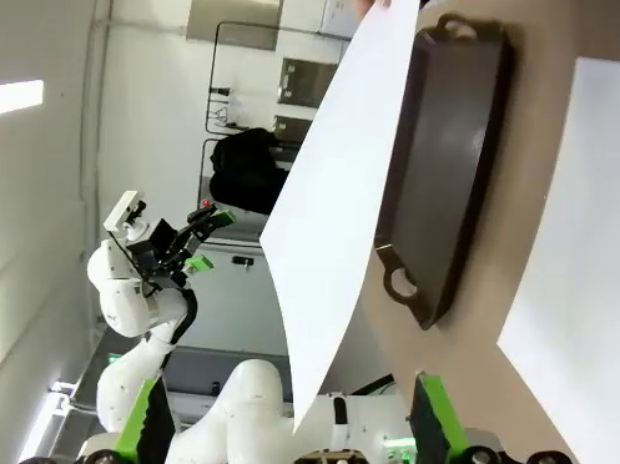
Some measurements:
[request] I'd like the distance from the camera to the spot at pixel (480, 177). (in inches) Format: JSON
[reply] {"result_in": 18.9}
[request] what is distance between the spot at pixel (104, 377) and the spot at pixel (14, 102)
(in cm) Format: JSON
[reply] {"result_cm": 247.2}
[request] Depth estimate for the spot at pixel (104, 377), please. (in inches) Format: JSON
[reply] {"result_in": 33.9}
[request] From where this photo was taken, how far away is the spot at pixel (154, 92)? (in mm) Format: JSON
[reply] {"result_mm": 3977}
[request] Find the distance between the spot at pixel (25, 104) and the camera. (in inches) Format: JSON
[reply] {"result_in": 101.7}
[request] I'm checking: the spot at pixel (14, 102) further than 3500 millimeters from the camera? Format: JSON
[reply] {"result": false}
